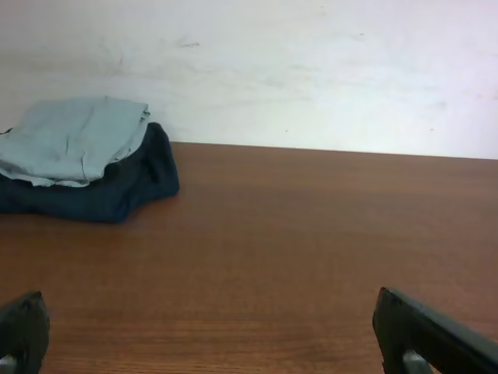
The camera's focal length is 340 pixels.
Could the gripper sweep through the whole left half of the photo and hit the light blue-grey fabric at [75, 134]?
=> yes
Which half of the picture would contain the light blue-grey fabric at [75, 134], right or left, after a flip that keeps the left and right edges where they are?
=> left
